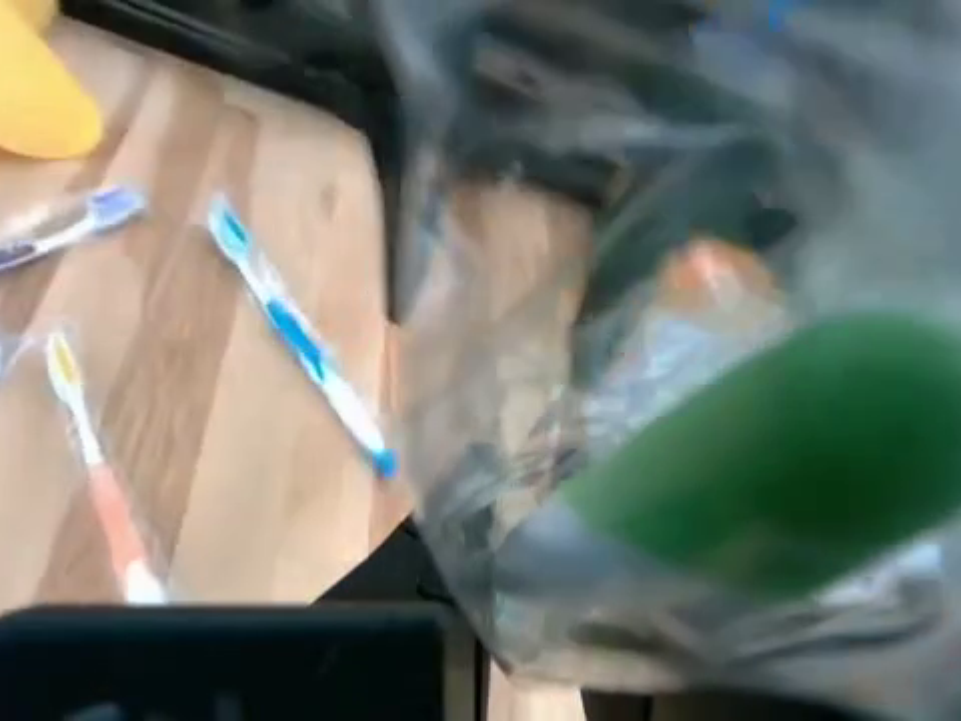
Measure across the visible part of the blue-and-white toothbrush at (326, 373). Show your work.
Actual size ≈ 18.9 cm
Opposite edges: (210, 206), (394, 471)
Apparent size = √((394 − 210)² + (471 − 206)²) = 323 px
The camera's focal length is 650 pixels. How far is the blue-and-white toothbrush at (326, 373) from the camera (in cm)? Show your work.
Distance from the camera = focal length × actual size ÷ apparent size = 650 × 18.9 ÷ 323 = 38.0 cm
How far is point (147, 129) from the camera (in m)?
0.41
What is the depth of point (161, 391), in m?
0.32
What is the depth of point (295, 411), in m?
0.35
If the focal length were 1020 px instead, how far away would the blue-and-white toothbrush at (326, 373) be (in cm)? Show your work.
Distance from the camera = focal length × actual size ÷ apparent size = 1020 × 18.9 ÷ 323 = 59.7 cm
